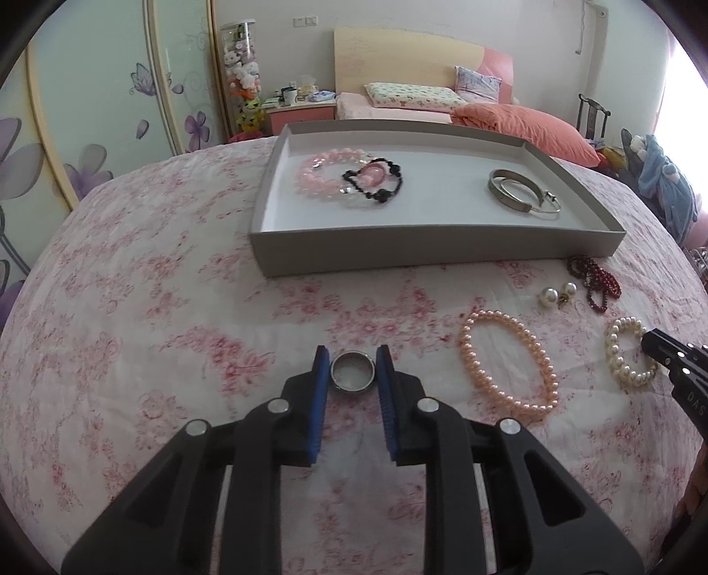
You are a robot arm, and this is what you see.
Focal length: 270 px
The grey tray at (433, 249) and the nightstand at (302, 109): how much farther off is the second one (cm)? Return JSON. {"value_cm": 134.8}
Please identify which of pixel (418, 72) and pixel (349, 500) is nearest the camera. Return JSON. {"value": "pixel (349, 500)"}
Given 9.6 cm, is pixel (355, 278) nearer the camera than that? Return JSON. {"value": false}
Could you figure out which of pixel (273, 454) and pixel (122, 298) is farther away? Return JSON. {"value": "pixel (122, 298)"}
Order pixel (321, 62) and pixel (258, 257) by distance to the camera: which is closest? Return JSON. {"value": "pixel (258, 257)"}
